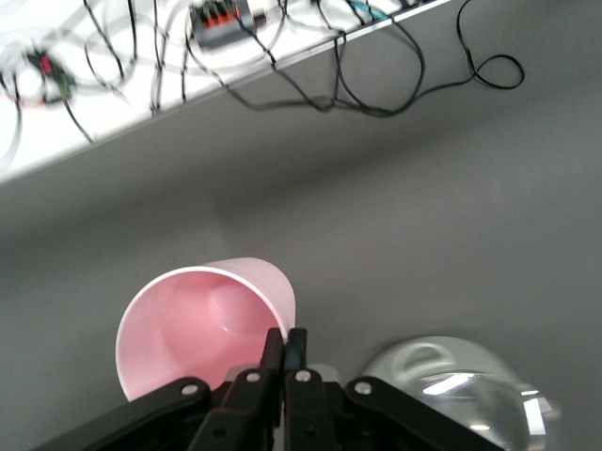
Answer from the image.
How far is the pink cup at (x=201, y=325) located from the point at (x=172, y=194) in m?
0.427 metres
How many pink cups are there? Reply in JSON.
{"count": 1}
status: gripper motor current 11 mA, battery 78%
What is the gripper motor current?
The gripper motor current is 11 mA.
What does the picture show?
A black gripper is in front of a pink cup and a clear, shiny object on a grey surface, with tangled black cables on a white area above.
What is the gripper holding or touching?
Possibly touching the pink cup
